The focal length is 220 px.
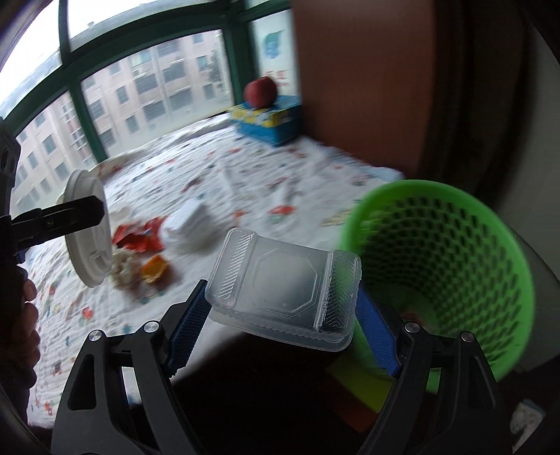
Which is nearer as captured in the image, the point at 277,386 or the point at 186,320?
the point at 186,320

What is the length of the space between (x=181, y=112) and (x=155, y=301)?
735mm

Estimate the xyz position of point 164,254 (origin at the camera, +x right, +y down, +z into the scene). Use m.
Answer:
(-0.180, 0.044, 0.296)

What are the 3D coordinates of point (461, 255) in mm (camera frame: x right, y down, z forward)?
(289, 47, 254)

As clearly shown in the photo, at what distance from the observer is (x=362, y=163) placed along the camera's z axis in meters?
0.39

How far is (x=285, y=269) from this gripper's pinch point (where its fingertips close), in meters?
0.02

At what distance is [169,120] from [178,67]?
0.711 ft

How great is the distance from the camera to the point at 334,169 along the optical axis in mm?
378

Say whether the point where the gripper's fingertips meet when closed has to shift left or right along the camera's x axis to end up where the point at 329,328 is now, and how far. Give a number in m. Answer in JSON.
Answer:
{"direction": "right", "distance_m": 0.023}

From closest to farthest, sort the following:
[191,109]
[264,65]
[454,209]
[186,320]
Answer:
[186,320] < [454,209] < [191,109] < [264,65]

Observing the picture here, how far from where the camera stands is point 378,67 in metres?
0.25

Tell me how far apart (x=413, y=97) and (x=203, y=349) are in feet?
1.38

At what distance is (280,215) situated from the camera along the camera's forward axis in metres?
0.31

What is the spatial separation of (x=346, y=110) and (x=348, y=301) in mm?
370

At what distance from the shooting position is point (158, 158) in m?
0.59

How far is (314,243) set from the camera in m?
0.27

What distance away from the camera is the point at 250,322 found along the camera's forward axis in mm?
107

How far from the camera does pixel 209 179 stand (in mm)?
432

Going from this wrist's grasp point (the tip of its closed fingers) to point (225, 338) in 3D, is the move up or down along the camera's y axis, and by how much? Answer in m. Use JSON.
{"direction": "down", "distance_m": 0.075}

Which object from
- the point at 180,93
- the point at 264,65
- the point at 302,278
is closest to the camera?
the point at 302,278

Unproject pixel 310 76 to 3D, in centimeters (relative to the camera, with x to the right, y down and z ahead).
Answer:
(6.1, -31.0, 36.8)

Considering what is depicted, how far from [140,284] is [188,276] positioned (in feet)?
0.29

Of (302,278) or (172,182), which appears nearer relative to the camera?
(302,278)

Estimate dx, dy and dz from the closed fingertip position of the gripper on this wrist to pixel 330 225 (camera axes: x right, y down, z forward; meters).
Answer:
(0.063, -0.037, 0.154)

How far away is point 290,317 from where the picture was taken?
102 mm

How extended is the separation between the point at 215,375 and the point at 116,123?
32.34 inches

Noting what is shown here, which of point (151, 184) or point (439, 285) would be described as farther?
point (151, 184)
